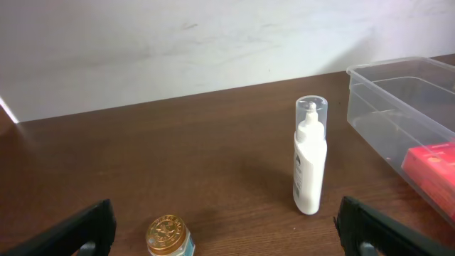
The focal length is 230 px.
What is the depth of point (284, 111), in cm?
49.0
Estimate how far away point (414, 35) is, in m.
0.590
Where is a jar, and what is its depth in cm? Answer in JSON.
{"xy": [168, 236], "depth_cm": 21.9}
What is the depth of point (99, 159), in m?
0.433
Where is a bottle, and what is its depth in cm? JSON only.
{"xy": [310, 161], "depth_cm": 22.5}
